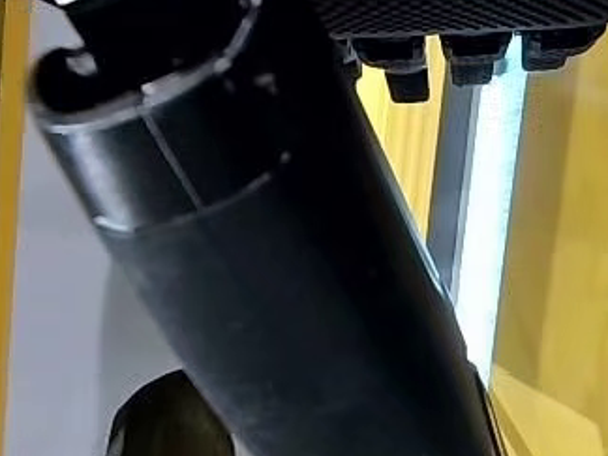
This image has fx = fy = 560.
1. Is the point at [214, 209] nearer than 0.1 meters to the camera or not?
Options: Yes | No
Yes
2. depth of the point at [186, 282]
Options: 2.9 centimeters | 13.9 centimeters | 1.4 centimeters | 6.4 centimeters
6.4 centimeters
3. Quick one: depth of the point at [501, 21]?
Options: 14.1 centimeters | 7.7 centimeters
7.7 centimeters
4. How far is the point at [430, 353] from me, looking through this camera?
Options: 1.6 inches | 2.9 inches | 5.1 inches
2.9 inches
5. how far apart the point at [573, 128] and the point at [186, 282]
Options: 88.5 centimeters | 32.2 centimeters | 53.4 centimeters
88.5 centimeters
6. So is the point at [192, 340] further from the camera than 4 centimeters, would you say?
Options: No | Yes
Yes
